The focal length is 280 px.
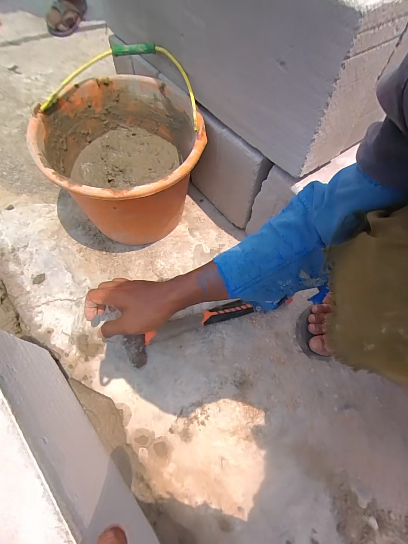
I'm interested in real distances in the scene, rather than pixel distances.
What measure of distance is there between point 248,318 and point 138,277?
0.778ft

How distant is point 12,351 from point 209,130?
467 millimetres

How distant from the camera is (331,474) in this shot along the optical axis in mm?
421

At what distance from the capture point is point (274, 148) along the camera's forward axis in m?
0.42

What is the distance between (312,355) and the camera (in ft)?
1.66

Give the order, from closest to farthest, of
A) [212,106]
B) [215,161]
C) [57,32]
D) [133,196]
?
[133,196]
[212,106]
[215,161]
[57,32]

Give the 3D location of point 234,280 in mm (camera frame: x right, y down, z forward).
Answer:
(42, 12, 384)

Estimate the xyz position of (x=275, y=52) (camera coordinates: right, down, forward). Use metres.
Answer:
(0.084, -0.259, 0.329)

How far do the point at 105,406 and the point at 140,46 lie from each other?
61.5cm

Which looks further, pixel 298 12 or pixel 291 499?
pixel 291 499

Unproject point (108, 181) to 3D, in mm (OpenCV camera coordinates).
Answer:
(-191, -182, 561)

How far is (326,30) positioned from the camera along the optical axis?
275 millimetres

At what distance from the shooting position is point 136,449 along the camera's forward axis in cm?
43.2

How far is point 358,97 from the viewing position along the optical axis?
35.2cm

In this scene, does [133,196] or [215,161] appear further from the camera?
[215,161]

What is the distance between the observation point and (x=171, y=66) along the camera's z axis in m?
0.52

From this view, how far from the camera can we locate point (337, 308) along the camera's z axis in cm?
19.7

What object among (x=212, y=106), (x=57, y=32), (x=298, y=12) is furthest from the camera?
(x=57, y=32)

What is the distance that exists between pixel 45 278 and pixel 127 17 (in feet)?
1.75

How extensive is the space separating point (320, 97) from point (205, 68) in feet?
0.74

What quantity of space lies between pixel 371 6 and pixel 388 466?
582 millimetres

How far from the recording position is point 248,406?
0.47 m

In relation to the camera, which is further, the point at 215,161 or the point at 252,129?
the point at 215,161
